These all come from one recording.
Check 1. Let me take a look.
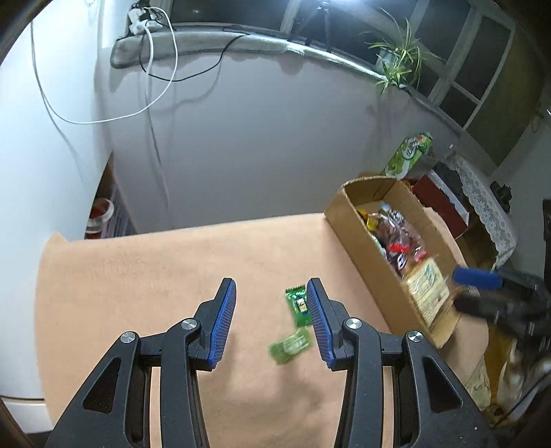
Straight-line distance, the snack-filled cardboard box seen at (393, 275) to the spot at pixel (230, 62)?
544 mm

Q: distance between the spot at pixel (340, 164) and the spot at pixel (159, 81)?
712 mm

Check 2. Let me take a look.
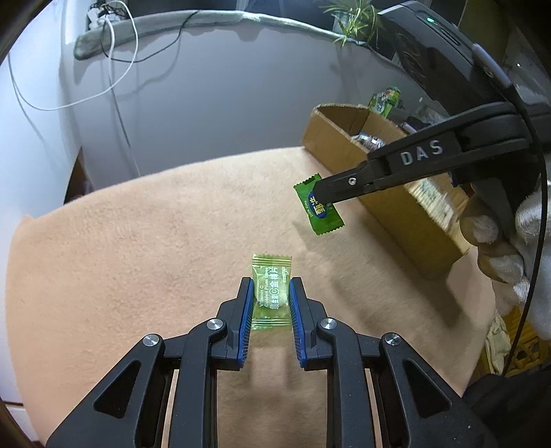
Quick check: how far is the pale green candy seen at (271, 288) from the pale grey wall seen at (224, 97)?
600 mm

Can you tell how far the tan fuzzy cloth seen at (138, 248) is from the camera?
156 mm

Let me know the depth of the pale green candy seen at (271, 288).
121 mm

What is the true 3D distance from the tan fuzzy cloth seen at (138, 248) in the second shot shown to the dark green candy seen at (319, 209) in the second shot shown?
157 mm

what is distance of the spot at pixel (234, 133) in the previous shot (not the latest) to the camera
575 mm

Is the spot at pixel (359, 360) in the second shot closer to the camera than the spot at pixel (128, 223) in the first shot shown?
yes

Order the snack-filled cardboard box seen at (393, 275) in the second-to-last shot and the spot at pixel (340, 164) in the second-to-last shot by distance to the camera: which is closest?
the snack-filled cardboard box seen at (393, 275) in the second-to-last shot

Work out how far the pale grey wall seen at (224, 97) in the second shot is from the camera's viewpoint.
525 mm

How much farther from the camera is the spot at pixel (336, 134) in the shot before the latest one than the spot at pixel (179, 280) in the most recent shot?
518 mm

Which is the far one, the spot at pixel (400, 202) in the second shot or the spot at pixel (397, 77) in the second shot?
the spot at pixel (397, 77) in the second shot

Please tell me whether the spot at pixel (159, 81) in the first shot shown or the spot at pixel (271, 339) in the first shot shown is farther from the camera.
the spot at pixel (159, 81) in the first shot shown

